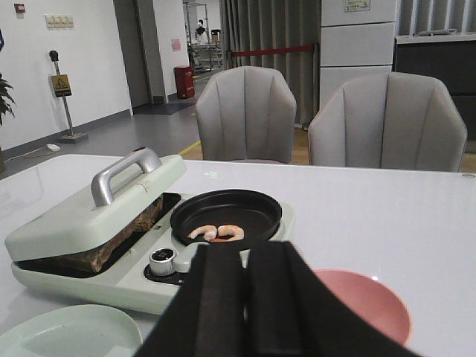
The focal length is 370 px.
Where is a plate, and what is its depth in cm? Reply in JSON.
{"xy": [79, 330], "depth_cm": 44.0}
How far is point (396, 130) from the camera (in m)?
1.253
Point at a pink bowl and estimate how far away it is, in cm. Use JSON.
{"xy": [366, 295], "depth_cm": 41.7}
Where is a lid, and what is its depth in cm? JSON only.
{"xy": [76, 226], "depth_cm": 42.7}
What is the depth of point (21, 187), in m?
0.916
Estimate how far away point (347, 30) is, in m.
2.993
